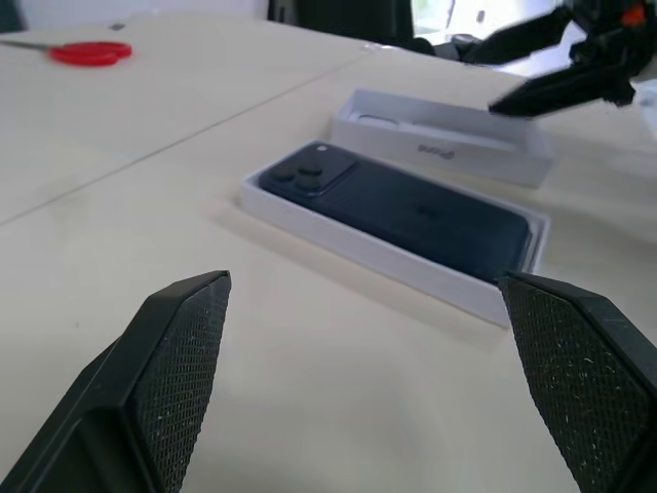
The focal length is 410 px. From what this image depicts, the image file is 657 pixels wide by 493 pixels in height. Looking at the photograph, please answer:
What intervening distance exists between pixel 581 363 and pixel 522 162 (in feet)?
0.92

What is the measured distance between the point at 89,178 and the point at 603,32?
346 millimetres

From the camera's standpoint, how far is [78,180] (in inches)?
10.29

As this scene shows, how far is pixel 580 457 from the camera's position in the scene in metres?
0.07

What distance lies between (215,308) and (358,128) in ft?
0.91

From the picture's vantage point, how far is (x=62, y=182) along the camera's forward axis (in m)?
0.26

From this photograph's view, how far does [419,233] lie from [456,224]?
27 mm

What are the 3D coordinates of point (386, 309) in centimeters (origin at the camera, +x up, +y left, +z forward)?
(-2.9, -2.6, 19.5)

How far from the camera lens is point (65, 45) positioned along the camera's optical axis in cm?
45.9

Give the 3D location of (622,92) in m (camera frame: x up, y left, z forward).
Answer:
(0.099, -0.184, 0.253)

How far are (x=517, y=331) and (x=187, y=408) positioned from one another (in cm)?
7.3

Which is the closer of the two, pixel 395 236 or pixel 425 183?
pixel 395 236

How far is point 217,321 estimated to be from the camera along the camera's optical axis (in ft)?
0.30

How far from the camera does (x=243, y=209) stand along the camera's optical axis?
251 mm

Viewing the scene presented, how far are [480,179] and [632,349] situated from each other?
0.28 meters

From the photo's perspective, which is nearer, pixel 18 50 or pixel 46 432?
pixel 46 432

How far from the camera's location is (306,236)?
0.758 ft

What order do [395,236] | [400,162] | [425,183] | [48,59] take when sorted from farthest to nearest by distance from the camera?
[48,59] → [400,162] → [425,183] → [395,236]

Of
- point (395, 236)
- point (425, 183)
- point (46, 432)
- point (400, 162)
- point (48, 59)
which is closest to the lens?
point (46, 432)

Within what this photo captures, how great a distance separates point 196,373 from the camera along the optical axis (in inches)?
3.05

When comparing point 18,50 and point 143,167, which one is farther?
point 18,50

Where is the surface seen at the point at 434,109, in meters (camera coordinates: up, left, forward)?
(0.132, -0.097, 0.381)

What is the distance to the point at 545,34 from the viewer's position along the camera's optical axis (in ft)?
0.97
